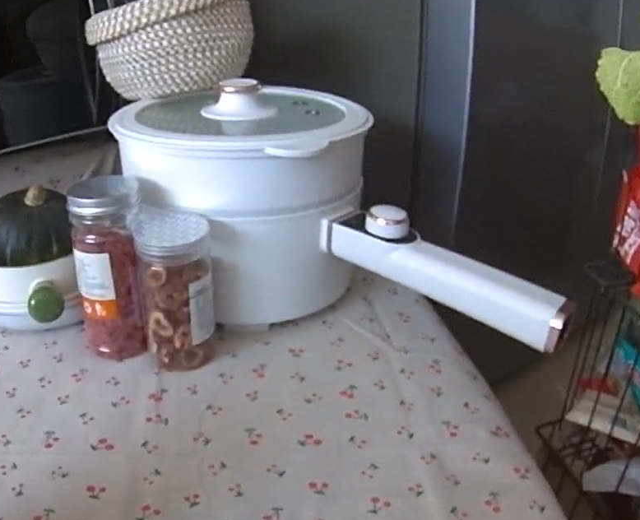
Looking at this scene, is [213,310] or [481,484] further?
[213,310]

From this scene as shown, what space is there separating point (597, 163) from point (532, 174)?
0.810 ft

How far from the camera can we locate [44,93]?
2.156 ft

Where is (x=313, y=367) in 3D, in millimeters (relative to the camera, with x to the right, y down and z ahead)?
(-5, 89, 503)

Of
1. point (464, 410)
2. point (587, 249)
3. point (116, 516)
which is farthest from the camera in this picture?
point (587, 249)

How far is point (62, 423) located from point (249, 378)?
0.154 meters

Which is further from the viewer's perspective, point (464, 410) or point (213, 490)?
point (464, 410)

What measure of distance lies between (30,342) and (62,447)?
149 millimetres

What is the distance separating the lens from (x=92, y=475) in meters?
0.370

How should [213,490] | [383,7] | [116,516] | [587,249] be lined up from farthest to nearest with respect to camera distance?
[587,249] → [383,7] → [213,490] → [116,516]

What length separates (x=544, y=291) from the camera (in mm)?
430

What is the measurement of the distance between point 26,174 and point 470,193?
54.7cm

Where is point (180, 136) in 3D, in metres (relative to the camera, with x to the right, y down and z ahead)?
(-0.105, -0.099, 0.463)

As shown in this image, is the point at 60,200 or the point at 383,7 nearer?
the point at 60,200

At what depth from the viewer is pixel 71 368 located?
0.472 meters

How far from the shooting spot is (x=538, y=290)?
43.2 centimetres

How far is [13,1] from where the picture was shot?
0.583m

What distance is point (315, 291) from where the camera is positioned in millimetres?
543

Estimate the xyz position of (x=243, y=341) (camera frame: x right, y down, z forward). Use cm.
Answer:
(-6.7, 7.2, 52.9)

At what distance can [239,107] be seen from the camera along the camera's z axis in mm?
525

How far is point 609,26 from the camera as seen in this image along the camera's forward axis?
2.806 feet

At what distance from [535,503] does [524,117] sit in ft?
1.712

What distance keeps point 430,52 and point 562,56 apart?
241 mm
